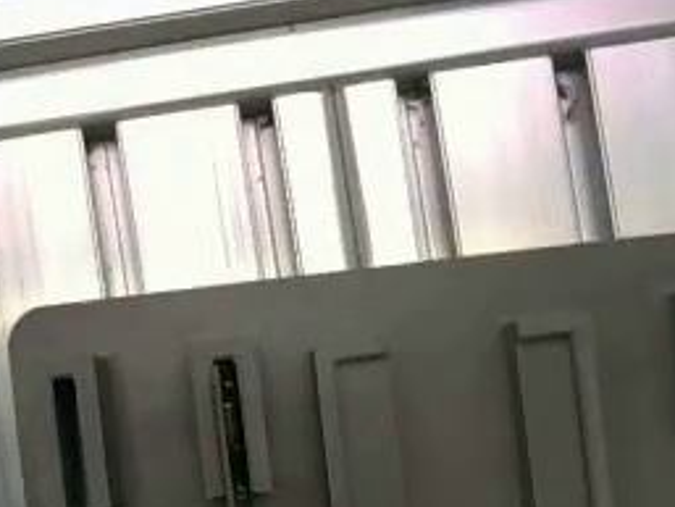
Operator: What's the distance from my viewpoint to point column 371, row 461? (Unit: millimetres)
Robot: 241mm
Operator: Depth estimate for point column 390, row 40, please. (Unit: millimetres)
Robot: 275mm
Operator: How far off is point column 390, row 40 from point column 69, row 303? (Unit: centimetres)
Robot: 10.4cm
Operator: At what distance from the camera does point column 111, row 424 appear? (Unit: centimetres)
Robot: 24.1cm
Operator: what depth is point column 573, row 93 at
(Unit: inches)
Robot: 11.0in
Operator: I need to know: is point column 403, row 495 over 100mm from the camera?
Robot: yep
